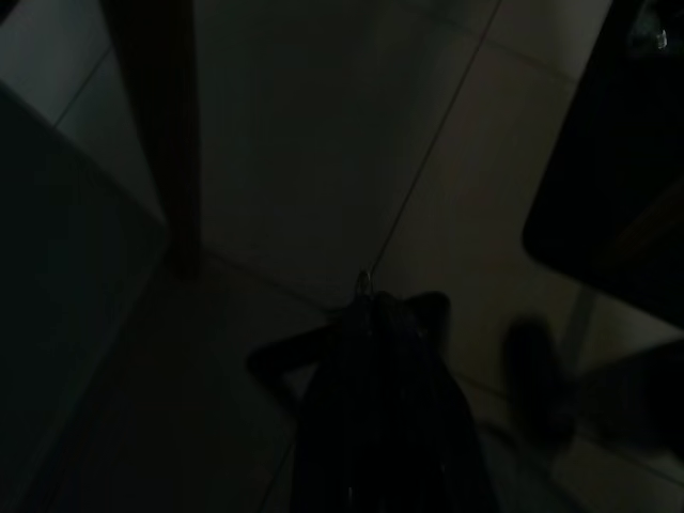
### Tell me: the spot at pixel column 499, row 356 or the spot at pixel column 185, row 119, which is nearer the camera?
spot at pixel column 185, row 119

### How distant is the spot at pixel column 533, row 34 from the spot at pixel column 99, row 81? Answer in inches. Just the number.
31.3

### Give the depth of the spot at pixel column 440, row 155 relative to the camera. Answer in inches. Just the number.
28.2

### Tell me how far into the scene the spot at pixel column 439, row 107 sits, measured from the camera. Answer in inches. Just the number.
29.2

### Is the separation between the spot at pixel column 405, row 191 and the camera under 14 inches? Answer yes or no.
no

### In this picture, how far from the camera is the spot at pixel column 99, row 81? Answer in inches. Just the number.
29.1

